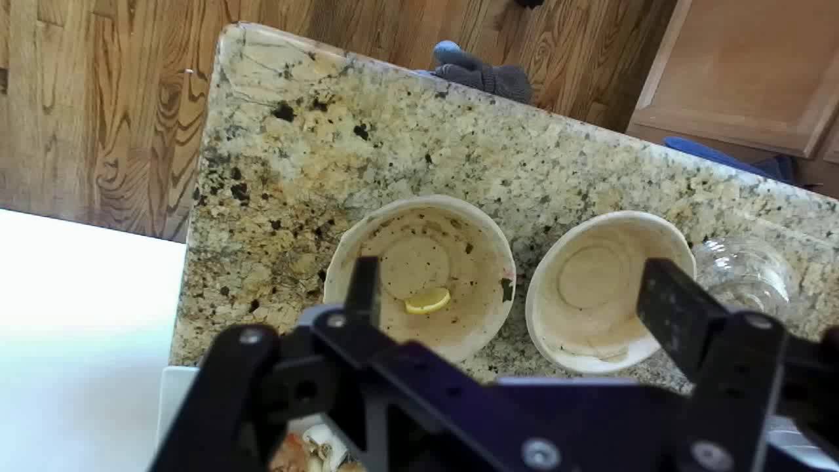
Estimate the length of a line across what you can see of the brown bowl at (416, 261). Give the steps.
Physical span ≈ 20.1 cm
Opposite edges: (348, 229), (510, 310)
Span in the image = √((510 − 348)² + (310 − 229)²) = 181 px
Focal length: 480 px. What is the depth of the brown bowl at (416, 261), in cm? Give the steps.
Distance from the camera = focal length × physical span / span in the image = 480 × 20.1 / 181 = 53.3 cm
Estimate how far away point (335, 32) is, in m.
1.335
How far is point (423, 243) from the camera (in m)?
0.555
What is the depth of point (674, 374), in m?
0.683
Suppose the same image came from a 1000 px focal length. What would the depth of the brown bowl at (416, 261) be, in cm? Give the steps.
Distance from the camera = focal length × physical span / span in the image = 1000 × 20.1 / 181 = 111.0 cm
